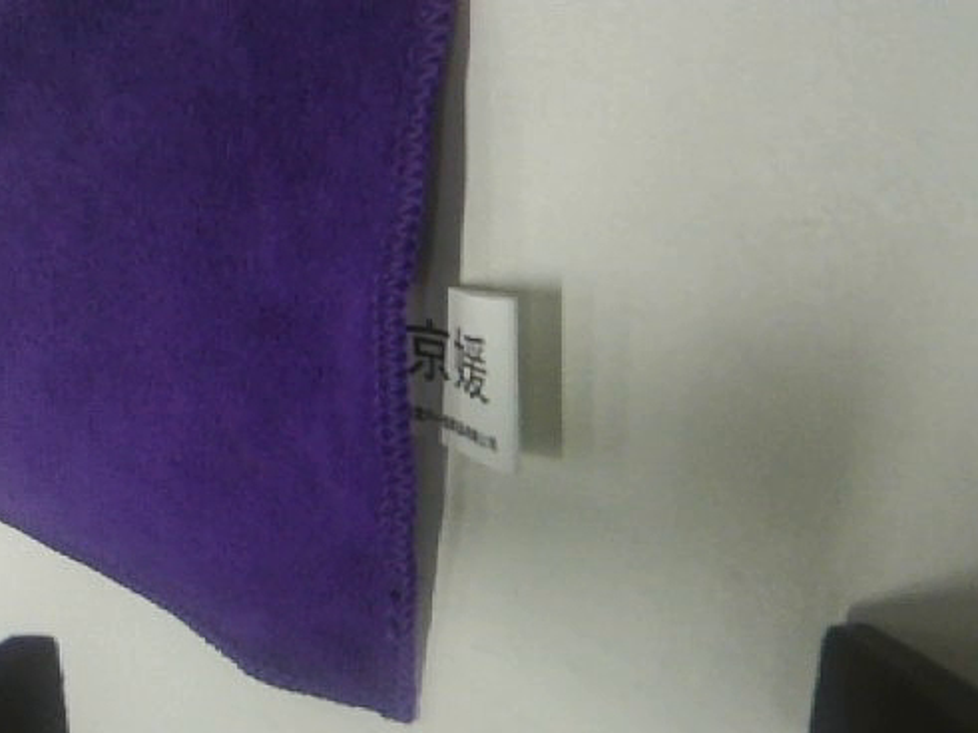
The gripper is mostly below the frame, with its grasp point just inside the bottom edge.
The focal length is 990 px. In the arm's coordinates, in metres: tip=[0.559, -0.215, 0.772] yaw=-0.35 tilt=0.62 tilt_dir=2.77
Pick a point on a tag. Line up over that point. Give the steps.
Tag: pixel (467, 359)
Going straight down, the gripper lands at: (545, 612)
Offset right in the picture ≈ -0.012 m
Offset up in the picture ≈ 0.036 m
Picture right, in the arm's axes = (cos(yaw), sin(yaw)) = (cos(-0.35), sin(-0.35)) = (0.939, -0.343)
Picture up, in the arm's axes = (-sin(yaw), cos(yaw)) = (0.343, 0.939)
Move = offset right · picture right + offset up · picture up = -0.012 · (0.939, -0.343) + 0.036 · (0.343, 0.939) = (0.001, 0.038) m
Target = tip + move = (0.559, -0.215) + (0.001, 0.038) = (0.560, -0.177) m
Distance to move = √(0.001² + 0.038²) = 0.038 m
Lined up before moving (within 0.02 m)? 0.038 ≥ 0.02, so no
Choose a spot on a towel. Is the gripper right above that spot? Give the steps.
Towel: pixel (108, 230)
Going straight down, the gripper lands at: (545, 612)
Offset right in the picture ≈ -0.085 m
Offset up in the picture ≈ 0.046 m
Picture right, in the arm's axes = (cos(yaw), sin(yaw)) = (cos(-0.35), sin(-0.35)) = (0.939, -0.343)
Picture up, in the arm's axes = (-sin(yaw), cos(yaw)) = (0.343, 0.939)
Move = offset right · picture right + offset up · picture up = -0.085 · (0.939, -0.343) + 0.046 · (0.343, 0.939) = (-0.064, 0.072) m
Target = tip + move = (0.559, -0.215) + (-0.064, 0.072) = (0.495, -0.143) m
Distance to move = √((-0.064)² + 0.072²) = 0.096 m
Lined up (within 0.02 m)? 0.096 ≥ 0.02, so no
